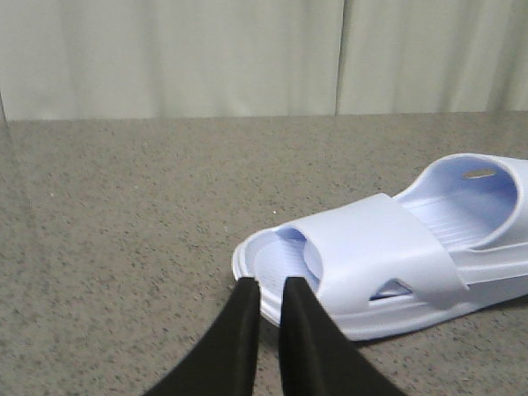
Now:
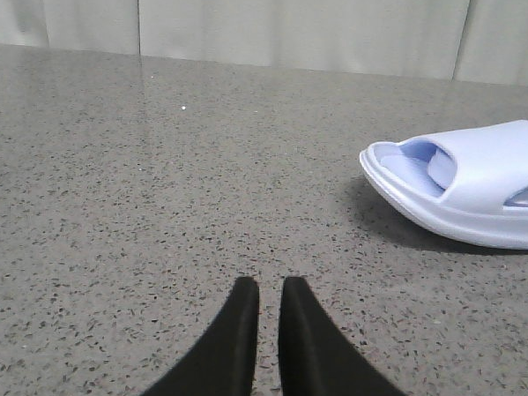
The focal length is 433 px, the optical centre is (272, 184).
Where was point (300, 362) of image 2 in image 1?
on the gripper
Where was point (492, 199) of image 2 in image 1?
[357, 298]
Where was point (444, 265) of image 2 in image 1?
hidden
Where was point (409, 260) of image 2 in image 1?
hidden
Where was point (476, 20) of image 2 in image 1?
[348, 60]
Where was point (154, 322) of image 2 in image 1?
out of view
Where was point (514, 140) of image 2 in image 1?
[375, 227]
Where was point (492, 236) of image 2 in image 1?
[363, 333]
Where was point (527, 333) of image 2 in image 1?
out of view
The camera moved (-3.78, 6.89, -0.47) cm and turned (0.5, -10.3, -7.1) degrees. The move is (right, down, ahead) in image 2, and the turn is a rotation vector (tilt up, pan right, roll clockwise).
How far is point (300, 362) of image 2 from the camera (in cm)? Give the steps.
Match in image 1: it moves with the camera, so can't triangulate
Estimated depth ≈ 7.8 cm
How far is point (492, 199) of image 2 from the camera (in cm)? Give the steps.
Match in image 1: (357, 298)
Lens distortion: small
Without the rotation = (357, 298) rotated by (-0.5, 10.3, 7.1) degrees = (426, 323)
Disparity in y = 323 − 199 = 124 px
Pixels from centre = 323 − 184 = 139 px
Depth = (focal length × move down − pixels from centre × move ahead) / disparity = (433 × 6.89 − 139 × (-0.47)) / 124 = (2983.37 − (-65.33)) / 124 = 3048.7 / 124 = 24.6 cm
